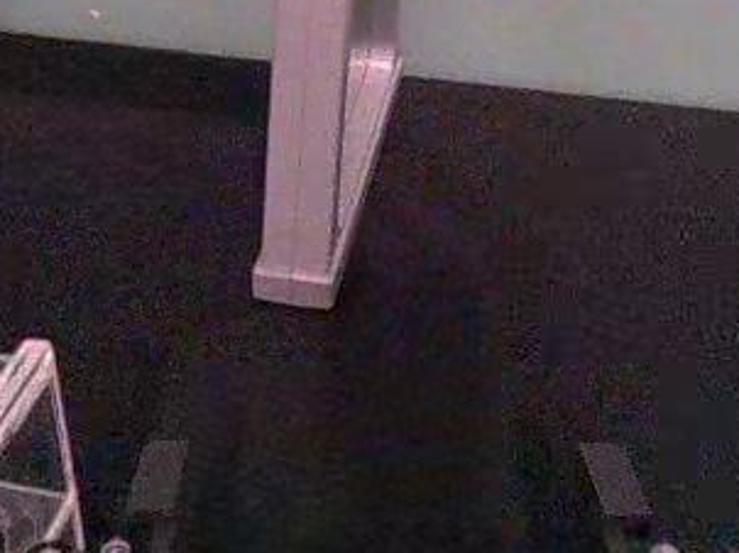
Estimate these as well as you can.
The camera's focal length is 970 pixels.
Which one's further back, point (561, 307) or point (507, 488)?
Point (561, 307), it's more distant.
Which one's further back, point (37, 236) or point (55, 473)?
Point (37, 236), it's more distant.
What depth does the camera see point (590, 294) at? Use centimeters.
31.4 cm or so.
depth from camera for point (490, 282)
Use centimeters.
Around 31.7 cm.
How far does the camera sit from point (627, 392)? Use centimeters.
I'd estimate 28.0 cm.
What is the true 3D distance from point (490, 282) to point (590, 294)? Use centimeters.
It comes to 3.2 cm.
